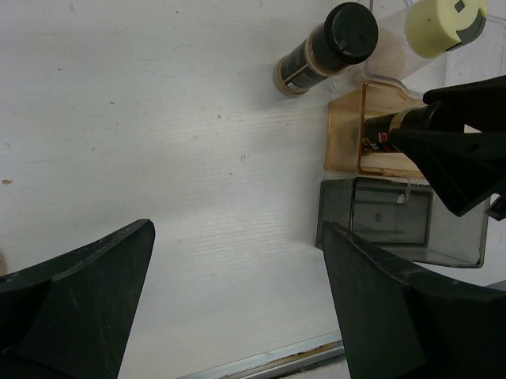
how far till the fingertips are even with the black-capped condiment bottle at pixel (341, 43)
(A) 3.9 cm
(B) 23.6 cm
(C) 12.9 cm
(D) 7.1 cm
(C) 12.9 cm
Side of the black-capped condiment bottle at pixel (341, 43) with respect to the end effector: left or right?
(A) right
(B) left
(A) right
